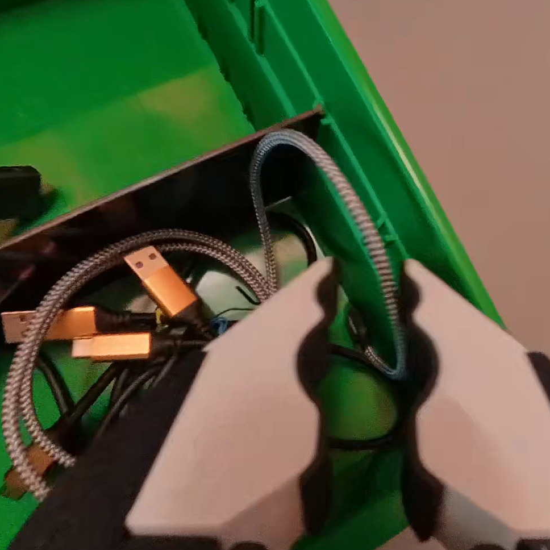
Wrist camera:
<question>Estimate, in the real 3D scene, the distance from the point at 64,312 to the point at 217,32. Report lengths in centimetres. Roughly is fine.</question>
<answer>I get 14 cm.</answer>
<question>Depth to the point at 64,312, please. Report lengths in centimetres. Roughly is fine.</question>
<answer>Roughly 19 cm.</answer>
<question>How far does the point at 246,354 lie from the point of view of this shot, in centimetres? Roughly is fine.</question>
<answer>The point at 246,354 sits about 10 cm away.</answer>
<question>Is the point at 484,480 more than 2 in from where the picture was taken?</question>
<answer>yes</answer>
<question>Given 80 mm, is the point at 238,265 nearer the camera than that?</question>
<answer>no</answer>
